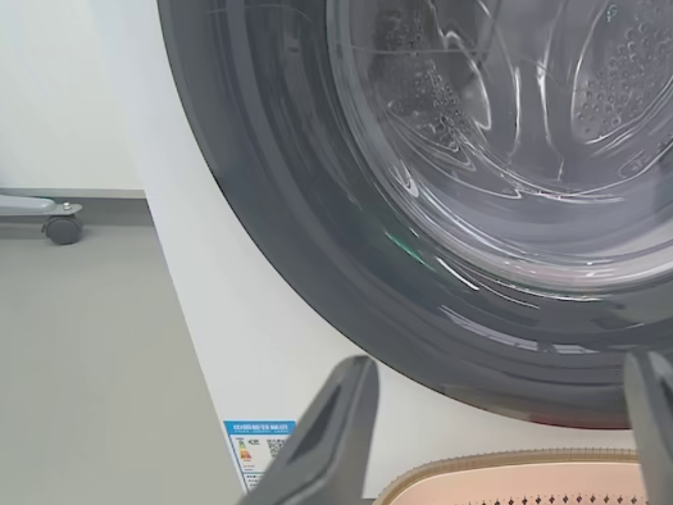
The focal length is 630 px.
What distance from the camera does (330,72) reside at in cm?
41.5

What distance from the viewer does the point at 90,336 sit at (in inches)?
36.59

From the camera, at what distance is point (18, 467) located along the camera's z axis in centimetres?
74.0

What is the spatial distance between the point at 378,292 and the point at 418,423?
0.157 metres

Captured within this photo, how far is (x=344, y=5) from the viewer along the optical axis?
397mm

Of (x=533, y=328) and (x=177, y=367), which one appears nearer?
(x=533, y=328)

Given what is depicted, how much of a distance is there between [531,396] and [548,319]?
0.183ft

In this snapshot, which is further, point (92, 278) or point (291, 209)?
point (92, 278)

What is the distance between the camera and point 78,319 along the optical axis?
3.186 feet

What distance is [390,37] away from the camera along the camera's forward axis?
1.350ft

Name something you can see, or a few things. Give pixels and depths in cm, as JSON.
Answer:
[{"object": "door", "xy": [248, 133], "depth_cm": 41.2}]

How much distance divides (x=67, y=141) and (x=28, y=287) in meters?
0.225

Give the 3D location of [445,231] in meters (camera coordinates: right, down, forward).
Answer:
(0.079, -0.013, 0.451)

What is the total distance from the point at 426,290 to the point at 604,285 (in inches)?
4.95

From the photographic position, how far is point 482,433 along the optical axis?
21.06 inches

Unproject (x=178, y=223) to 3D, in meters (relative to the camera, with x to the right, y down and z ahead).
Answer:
(-0.106, -0.019, 0.483)

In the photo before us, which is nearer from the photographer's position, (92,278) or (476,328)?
(476,328)

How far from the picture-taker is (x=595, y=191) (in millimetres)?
432
